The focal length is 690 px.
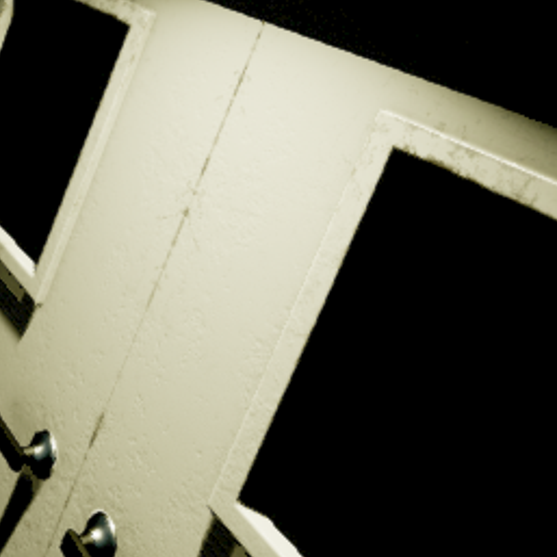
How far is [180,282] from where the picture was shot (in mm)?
1462

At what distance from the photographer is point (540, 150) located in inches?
38.2

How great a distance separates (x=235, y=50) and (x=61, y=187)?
68 cm

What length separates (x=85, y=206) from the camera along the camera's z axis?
1.71 metres

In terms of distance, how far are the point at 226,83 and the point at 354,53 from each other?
1.07ft

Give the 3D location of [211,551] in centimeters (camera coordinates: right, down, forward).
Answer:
(-12, 48, 136)

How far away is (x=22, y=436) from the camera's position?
71.1 inches

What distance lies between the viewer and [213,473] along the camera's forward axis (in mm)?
1365

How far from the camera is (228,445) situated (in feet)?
4.41

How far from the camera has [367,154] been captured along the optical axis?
1148mm

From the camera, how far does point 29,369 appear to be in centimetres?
181

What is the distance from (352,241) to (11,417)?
3.68 feet

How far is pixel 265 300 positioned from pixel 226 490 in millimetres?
341

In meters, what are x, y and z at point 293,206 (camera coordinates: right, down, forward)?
(0.03, -0.14, 1.27)

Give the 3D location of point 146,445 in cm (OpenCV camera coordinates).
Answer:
(-27, 32, 150)

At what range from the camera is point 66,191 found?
1.75 metres
